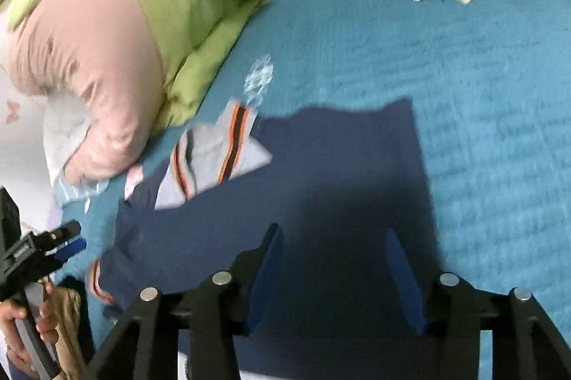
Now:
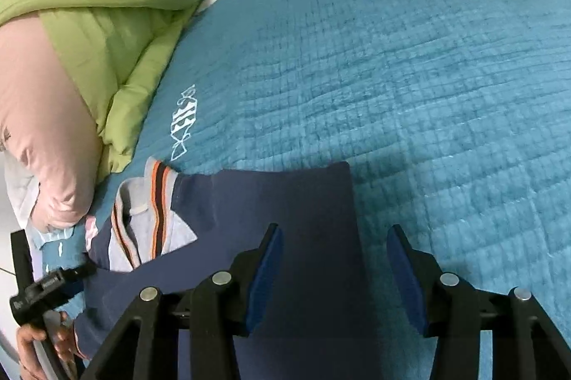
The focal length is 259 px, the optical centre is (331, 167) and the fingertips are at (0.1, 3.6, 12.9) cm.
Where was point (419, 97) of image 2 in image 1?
[459, 68]
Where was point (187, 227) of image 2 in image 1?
[264, 150]
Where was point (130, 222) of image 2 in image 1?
[191, 161]
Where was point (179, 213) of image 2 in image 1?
[259, 139]
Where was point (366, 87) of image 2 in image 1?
[421, 60]
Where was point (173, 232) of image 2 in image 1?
[246, 159]
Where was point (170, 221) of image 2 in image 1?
[245, 149]
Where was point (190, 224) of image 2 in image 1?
[268, 147]
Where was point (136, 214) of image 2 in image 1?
[199, 154]
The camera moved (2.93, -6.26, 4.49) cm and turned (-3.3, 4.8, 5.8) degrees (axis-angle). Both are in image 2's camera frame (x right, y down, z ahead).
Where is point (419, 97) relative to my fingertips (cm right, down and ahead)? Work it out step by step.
Match in image 1: (459, 68)
Lens distortion: too large to triangulate
Estimated depth ≈ 14.4 cm
Right of the camera ≈ 5.2 cm
Down from the camera ≈ -4.2 cm
From the fingertips = (right, down, depth) − fingertips = (5.2, -4.2, 14.4) − (0.1, 3.6, 12.9) = (5.1, -7.8, 1.5) cm
Between the fingers? no
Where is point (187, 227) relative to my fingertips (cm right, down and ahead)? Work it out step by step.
Match in image 1: (264, 150)
Lens distortion: too large to triangulate
Estimated depth ≈ 16.9 cm
Right of the camera ≈ -10.9 cm
Down from the camera ≈ 4.6 cm
From the fingertips = (right, down, depth) − fingertips = (-10.9, 4.6, 16.9) − (0.1, 3.6, 12.9) = (-11.0, 1.0, 4.0) cm
Between the fingers? no
